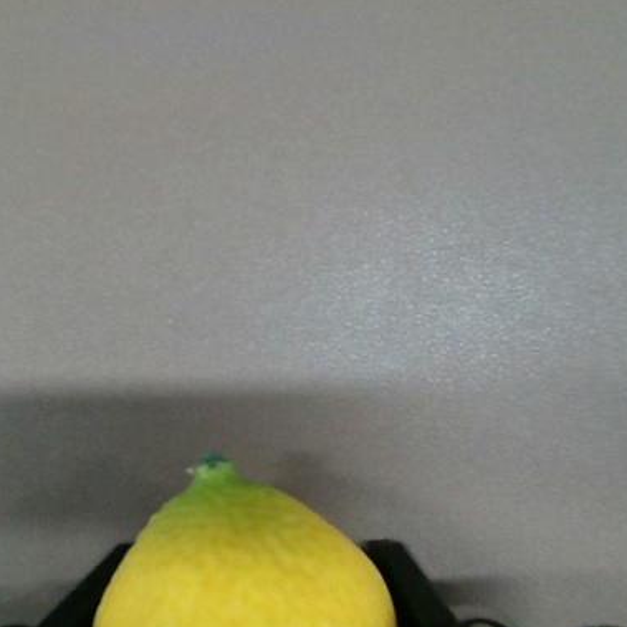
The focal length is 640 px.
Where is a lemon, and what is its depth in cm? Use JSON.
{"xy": [244, 612], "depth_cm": 9.7}
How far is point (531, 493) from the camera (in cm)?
15.1
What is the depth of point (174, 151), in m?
0.156
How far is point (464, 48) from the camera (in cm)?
15.8
